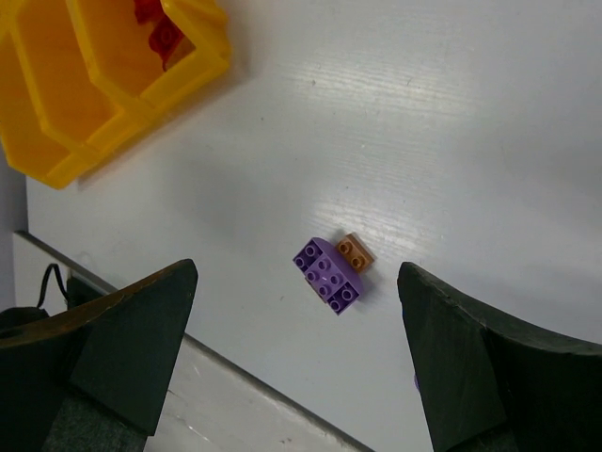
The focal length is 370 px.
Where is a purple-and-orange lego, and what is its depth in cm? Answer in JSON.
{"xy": [331, 277], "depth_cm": 31.2}
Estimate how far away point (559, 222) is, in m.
0.245
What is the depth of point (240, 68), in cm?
36.0
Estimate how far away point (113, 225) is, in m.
0.520
